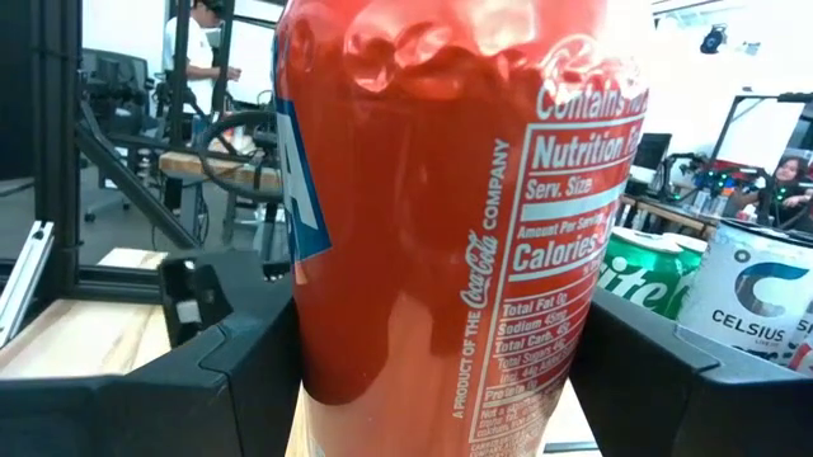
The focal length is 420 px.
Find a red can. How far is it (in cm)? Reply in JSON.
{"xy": [461, 103], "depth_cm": 5.4}
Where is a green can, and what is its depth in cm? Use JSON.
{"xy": [642, 267], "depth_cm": 30.9}
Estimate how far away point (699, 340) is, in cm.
7.0
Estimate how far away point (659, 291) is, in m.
0.307
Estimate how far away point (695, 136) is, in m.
3.664
